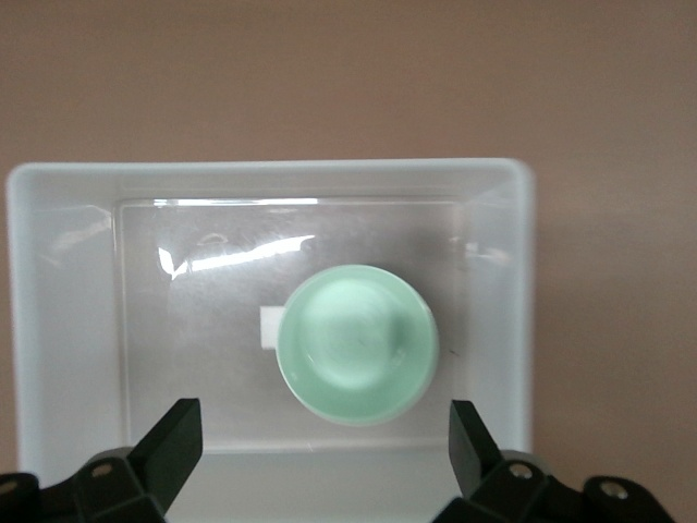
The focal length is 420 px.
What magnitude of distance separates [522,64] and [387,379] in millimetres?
291

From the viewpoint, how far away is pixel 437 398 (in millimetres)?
367

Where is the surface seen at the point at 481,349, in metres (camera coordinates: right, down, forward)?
(0.104, 0.067, 0.339)

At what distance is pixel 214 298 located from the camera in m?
0.360

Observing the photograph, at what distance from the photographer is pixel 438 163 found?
25.6 cm

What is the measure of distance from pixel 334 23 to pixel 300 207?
156 millimetres

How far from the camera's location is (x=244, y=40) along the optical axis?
1.147ft

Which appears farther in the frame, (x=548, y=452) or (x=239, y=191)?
(x=548, y=452)

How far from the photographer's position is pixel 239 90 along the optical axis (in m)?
0.351

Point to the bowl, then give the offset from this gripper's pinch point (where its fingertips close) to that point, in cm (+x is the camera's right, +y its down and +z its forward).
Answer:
(357, 344), offset (1.5, 0.6, 20.1)

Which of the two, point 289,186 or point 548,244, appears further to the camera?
point 548,244

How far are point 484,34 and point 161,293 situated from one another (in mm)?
350

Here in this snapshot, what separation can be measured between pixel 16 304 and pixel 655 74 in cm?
50.9

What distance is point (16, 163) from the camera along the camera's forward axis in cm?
35.0

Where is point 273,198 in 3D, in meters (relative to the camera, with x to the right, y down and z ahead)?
(-0.066, -0.057, 0.355)

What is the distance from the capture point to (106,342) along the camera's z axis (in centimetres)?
34.4

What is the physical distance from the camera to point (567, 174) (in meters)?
0.358
